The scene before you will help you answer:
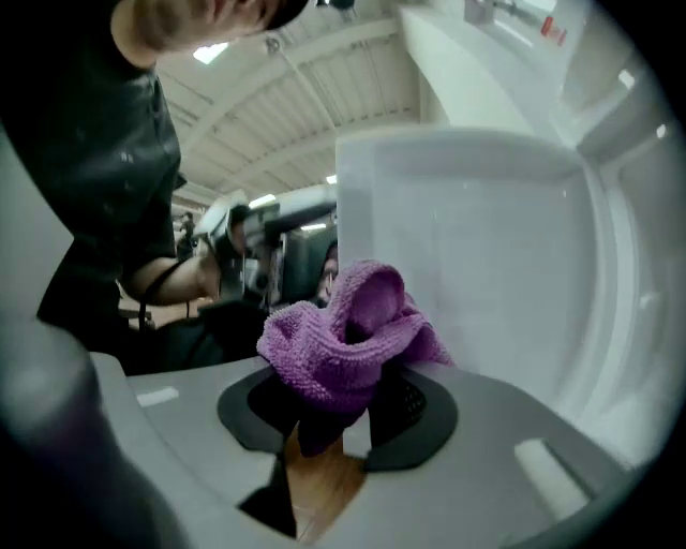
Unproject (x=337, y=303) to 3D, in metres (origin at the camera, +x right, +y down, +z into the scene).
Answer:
(-0.002, 0.015, 0.071)

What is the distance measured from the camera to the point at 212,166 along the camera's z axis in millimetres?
2342

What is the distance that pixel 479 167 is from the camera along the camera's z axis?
4.23 inches

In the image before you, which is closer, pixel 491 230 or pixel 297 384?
pixel 297 384

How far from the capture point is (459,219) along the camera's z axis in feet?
0.404

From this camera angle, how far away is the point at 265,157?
248.7cm

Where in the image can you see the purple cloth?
(343,332)

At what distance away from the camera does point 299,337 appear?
0.070 m

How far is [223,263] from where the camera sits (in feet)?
0.474

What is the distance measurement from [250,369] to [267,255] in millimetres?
99

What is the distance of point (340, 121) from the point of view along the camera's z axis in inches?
74.24

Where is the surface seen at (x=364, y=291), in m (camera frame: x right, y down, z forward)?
(0.010, 0.009, 0.075)

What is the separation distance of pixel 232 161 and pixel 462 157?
3.721 m

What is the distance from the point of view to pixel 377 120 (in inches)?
70.38

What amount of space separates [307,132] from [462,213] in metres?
2.947

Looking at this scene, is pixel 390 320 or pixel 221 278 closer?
pixel 390 320

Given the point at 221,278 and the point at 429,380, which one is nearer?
the point at 429,380

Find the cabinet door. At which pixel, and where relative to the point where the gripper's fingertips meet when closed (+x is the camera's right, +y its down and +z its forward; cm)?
(482, 247), offset (13.5, -7.5, 1.5)
